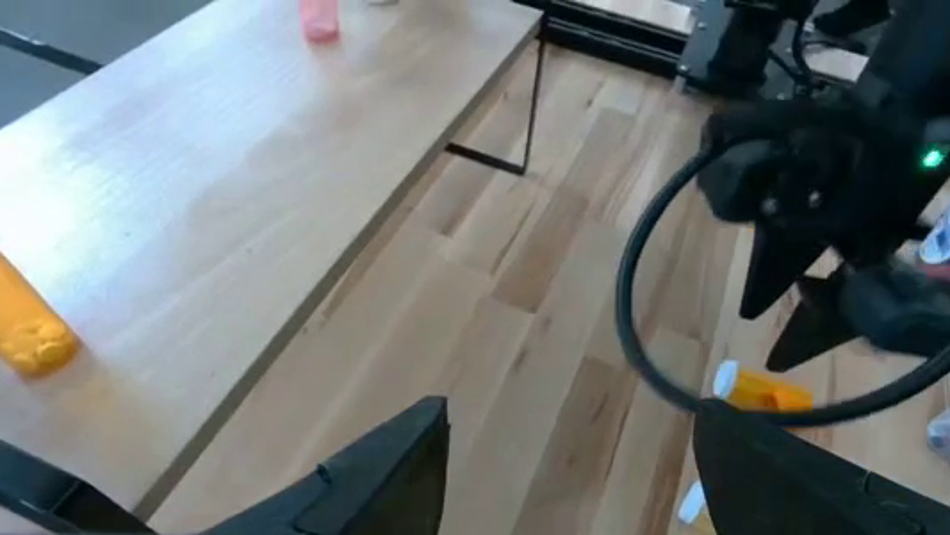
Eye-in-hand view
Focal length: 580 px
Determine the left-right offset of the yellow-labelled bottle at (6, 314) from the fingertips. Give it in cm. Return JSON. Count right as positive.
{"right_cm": -19.0}
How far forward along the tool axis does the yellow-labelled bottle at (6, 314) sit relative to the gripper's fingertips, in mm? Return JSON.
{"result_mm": 88}
